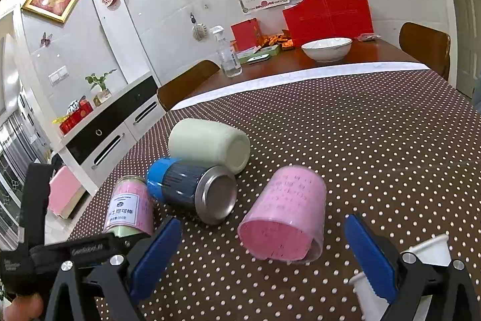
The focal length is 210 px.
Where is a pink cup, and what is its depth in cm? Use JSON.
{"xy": [285, 213], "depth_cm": 13.7}
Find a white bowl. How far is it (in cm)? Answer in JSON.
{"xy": [326, 48], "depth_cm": 50.8}
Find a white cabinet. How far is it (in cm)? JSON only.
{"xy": [112, 139], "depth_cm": 103.5}
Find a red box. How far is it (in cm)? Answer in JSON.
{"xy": [328, 20], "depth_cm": 74.2}
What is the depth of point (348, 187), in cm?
20.5
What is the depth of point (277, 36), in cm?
97.8
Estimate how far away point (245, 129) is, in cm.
37.2
